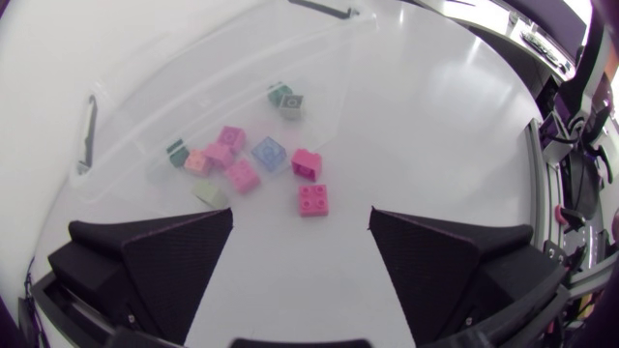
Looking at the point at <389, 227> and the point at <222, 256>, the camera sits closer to the point at <389, 227>.
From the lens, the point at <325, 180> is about 27.1 cm away.
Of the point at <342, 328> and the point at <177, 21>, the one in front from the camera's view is the point at <342, 328>.
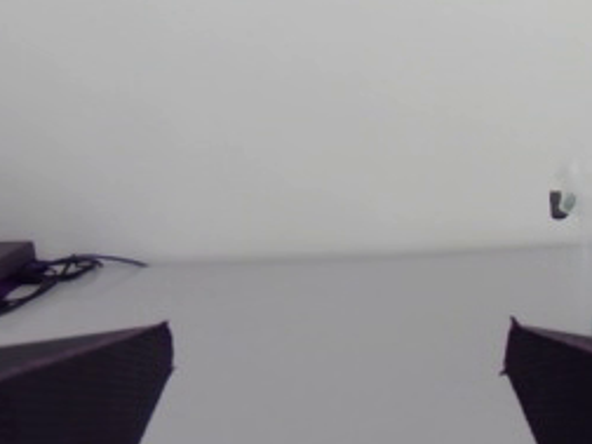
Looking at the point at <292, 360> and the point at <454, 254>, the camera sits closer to the point at <292, 360>.
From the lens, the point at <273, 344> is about 54.4 cm away.
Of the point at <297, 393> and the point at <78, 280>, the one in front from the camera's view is the point at <297, 393>.
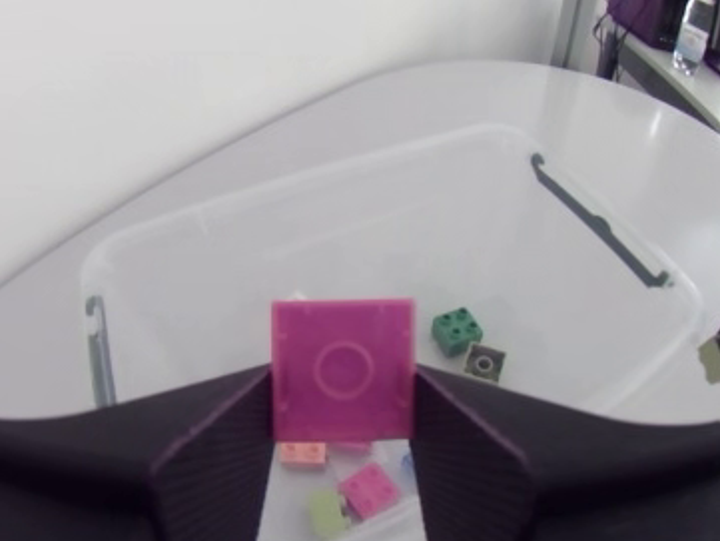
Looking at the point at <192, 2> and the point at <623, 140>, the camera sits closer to the point at <192, 2>.
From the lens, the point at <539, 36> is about 116.8 cm away.
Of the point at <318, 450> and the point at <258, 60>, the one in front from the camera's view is the point at <318, 450>.
